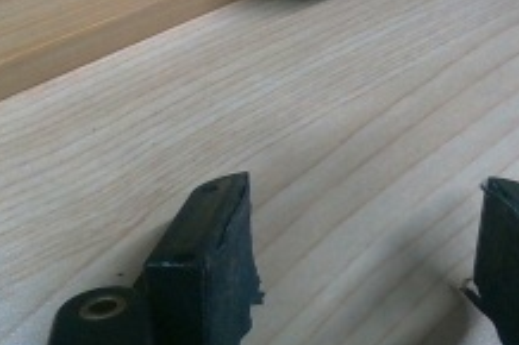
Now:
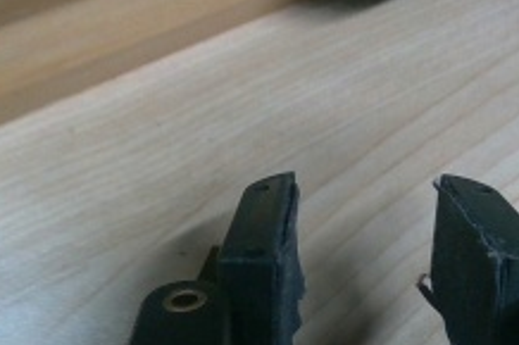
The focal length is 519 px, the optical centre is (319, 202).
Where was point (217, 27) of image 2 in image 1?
[162, 22]
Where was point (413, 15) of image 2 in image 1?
[379, 2]
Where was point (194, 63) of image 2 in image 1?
[136, 61]
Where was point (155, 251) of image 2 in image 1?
[89, 272]
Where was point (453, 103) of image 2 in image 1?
[427, 93]
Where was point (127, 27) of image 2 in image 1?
[56, 23]
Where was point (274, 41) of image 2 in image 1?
[227, 35]
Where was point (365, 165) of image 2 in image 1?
[330, 164]
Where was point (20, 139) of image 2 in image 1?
out of view
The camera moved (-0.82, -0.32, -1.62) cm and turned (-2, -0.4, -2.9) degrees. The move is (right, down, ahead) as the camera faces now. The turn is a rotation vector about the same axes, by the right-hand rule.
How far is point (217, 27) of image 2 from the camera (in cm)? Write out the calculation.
In image 1: (162, 22)
Lens distortion: small
Without the rotation = (162, 22) rotated by (2, 0.4, 2.9) degrees = (174, -6)
Shift in x = 174 − 217 = -43 px
Pixels from centre = 174 − 319 = -145 px
Depth = (focal length × move right − pixels from centre × move ahead) / shift = (519 × (-0.82) − (-145) × (-1.62)) / (-43) = (-425.58 − 234.9) / (-43) = -660.48 / (-43) = 15.4 cm
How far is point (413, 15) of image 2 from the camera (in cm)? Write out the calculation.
In image 1: (379, 2)
Lens distortion: small
Without the rotation = (379, 2) rotated by (2, 0.4, 2.9) degrees = (394, -16)
Shift in y = -16 − 15 = -31 px
Pixels from centre = -16 − 202 = -218 px
Depth = (focal length × move down − pixels from centre × move ahead) / shift = (519 × (-0.32) − (-218) × (-1.62)) / (-31) = (-166.08 − 353.16) / (-31) = -519.24 / (-31) = 16.7 cm
